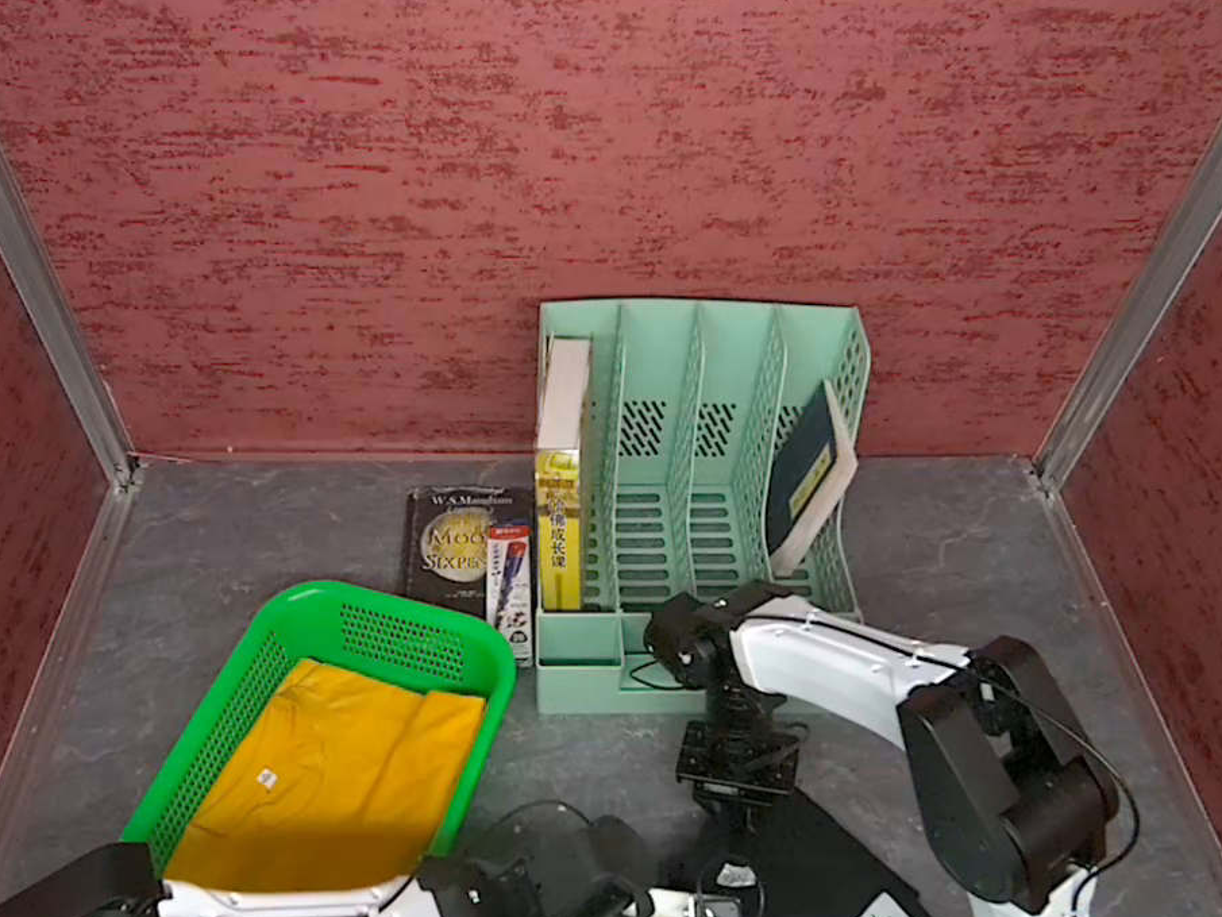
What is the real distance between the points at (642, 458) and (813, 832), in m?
0.48
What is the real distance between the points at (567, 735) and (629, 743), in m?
0.06
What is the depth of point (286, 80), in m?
0.89
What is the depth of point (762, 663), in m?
0.71
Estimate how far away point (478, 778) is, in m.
0.86
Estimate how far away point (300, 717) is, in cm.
95.6
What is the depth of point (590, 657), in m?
1.02
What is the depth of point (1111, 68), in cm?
89.3
